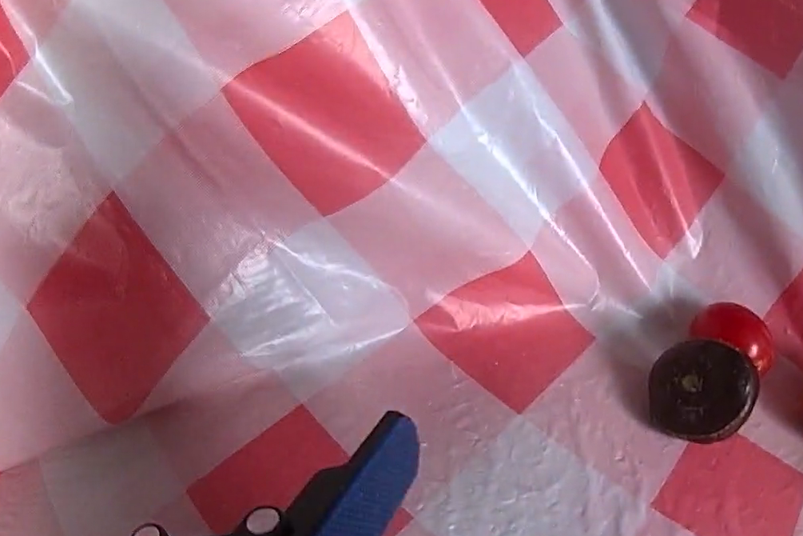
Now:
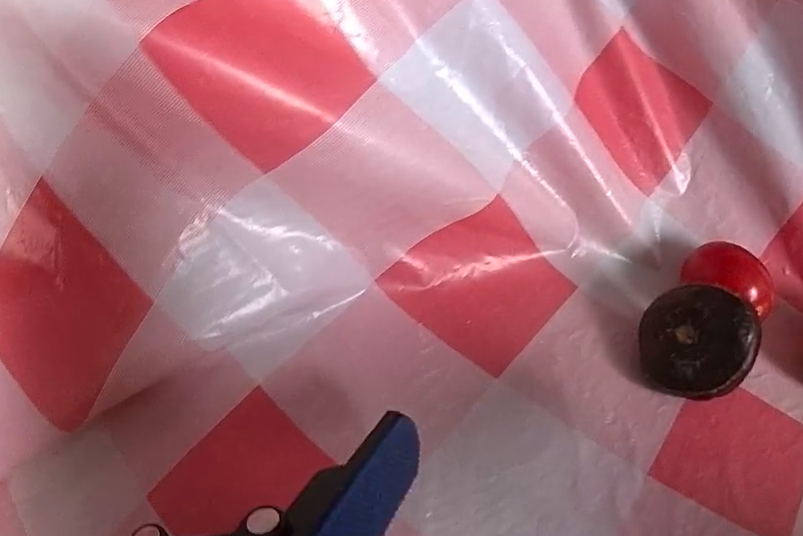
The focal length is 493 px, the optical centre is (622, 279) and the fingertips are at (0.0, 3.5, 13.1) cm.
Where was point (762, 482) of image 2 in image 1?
[756, 519]
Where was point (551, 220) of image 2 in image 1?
[575, 277]
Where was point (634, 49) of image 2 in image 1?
[655, 122]
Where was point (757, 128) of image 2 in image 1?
[764, 198]
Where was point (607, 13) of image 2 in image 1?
[631, 88]
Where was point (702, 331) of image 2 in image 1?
[705, 380]
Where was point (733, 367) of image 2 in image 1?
[733, 414]
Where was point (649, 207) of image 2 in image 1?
[664, 269]
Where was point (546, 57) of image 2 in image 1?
[575, 128]
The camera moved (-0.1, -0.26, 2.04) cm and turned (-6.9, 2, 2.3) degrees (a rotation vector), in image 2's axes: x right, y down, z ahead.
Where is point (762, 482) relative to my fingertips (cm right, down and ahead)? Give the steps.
Same point in image 1: (756, 519)
Lens distortion: too large to triangulate
Depth by eye ≈ 15.9 cm
Right of the camera ≈ 4.9 cm
Down from the camera ≈ 7.2 cm
Offset = (right, down, depth) − fingertips = (4.9, 7.2, 15.9) − (0.0, 3.5, 13.1) = (4.9, 3.7, 2.8) cm
Would closing now pinch that exact spot? no
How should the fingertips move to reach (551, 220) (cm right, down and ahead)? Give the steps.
Same point in image 1: (575, 277)
Lens distortion: small
With the camera's turn undone = (575, 277) rotated by (6.9, -2, -2.3) degrees = (556, 219)
Parallax in x = 556 − 551 = 5 px, too small to triangulate
Depth by eye ≈ 18.7 cm
Right of the camera = (x − centre x) × depth / focal length = (551 − 622) × 18.7 / 493 = -2.7 cm
Down from the camera = (y − centre y) × depth / focal length = (220 − 279) × 18.7 / 493 = -2.2 cm
Offset = (right, down, depth) − fingertips = (-2.7, -2.2, 18.7) − (0.0, 3.5, 13.1) = (-2.7, -5.7, 5.6) cm
Would closing now pinch that exact spot? no
